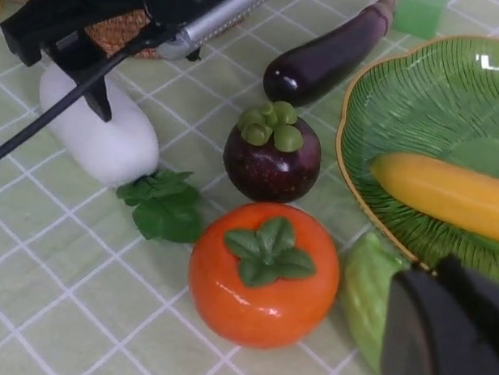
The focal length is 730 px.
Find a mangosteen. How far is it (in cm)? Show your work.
Position in the image: (272, 148)
Opposite edges: (223, 152), (320, 152)
Span in pixels = 320 - 223 = 97 px
Real span ≈ 6.2 cm
Depth = focal length · real span / span in pixels = 730 · 6.2 / 97 = 46.7 cm
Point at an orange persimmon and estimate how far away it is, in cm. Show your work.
Position in the image: (265, 257)
Opposite edges: (189, 275), (339, 275)
Span in pixels = 339 - 189 = 150 px
Real span ≈ 8.3 cm
Depth = focal length · real span / span in pixels = 730 · 8.3 / 150 = 40.4 cm
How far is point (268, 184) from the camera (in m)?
0.469
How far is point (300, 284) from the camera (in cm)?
39.5
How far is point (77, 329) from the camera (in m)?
0.436
